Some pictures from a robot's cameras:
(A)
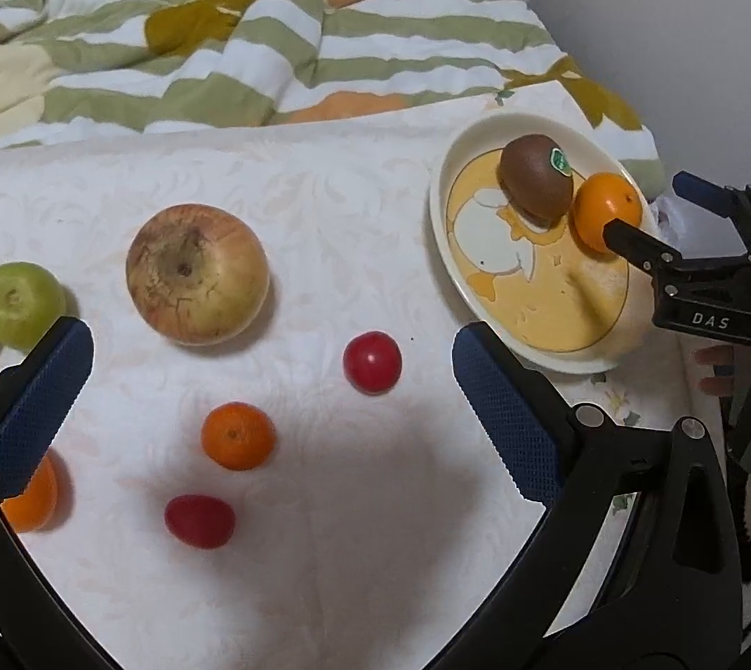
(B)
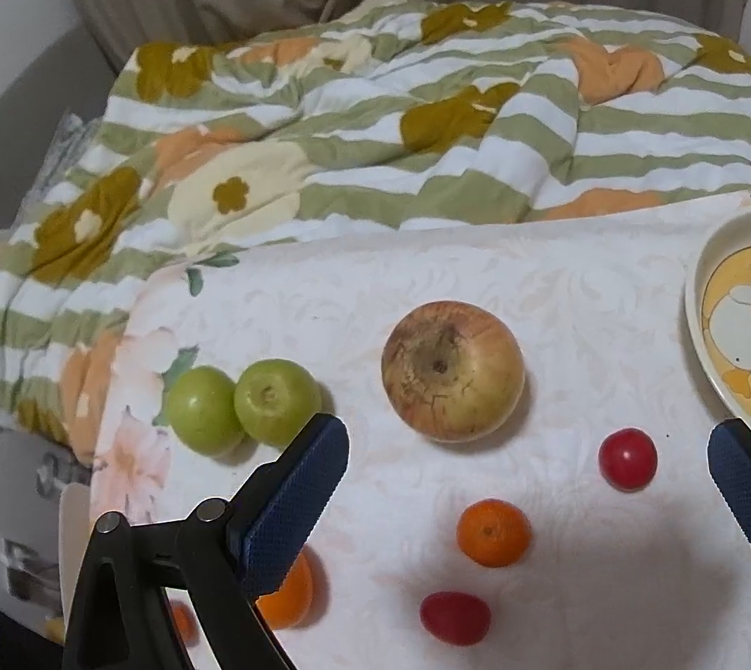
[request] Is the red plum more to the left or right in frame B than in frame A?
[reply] Right
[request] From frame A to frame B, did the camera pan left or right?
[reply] Left
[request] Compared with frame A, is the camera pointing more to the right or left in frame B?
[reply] Left
